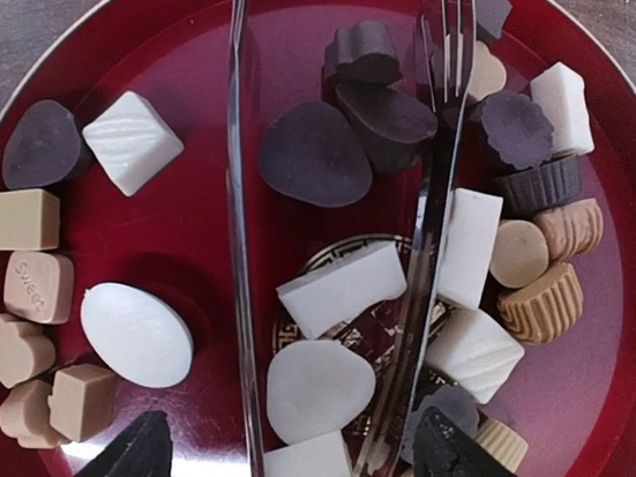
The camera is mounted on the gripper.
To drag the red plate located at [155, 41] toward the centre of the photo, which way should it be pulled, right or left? right
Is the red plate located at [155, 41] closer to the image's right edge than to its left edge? no
